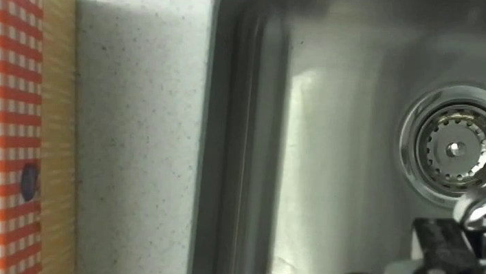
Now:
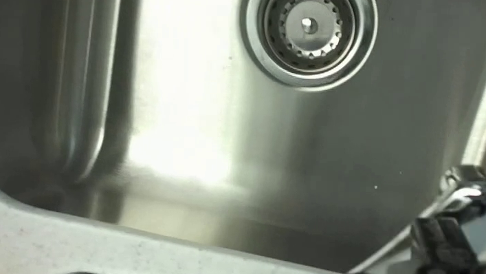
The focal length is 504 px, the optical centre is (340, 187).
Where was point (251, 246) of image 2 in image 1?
out of view
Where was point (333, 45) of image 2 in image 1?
[480, 164]
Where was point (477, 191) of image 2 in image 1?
moved
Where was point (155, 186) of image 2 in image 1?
out of view
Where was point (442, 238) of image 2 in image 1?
on the gripper
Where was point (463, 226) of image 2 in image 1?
moved
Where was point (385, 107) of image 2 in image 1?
out of view
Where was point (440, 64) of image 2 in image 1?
out of view
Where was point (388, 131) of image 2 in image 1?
out of view
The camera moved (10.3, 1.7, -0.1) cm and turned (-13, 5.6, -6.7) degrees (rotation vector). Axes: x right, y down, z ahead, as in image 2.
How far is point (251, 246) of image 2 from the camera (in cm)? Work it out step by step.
In image 1: out of view, so can't triangulate
Depth ≈ 40.5 cm
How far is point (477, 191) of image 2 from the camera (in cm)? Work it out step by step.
In image 1: it moved, so can't triangulate
Depth ≈ 17.6 cm
